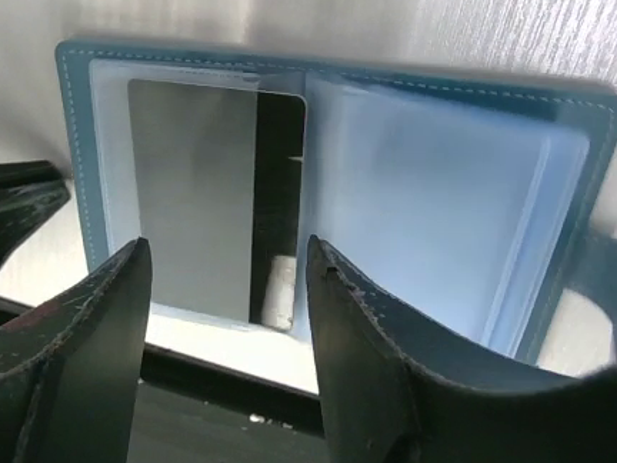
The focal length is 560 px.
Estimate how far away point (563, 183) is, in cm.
15.5
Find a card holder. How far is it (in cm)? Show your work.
Pixel: (450, 183)
Endpoints: (76, 179), (586, 226)
Apparent span = sqrt((586 - 76)^2 + (226 - 179)^2) = 512 px
Actual span ≈ 16.1 cm
Depth = focal length * actual span / apparent span = 560 * 16.1 / 512 = 17.6 cm
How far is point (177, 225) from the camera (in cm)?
19.0
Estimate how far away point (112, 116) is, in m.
0.179
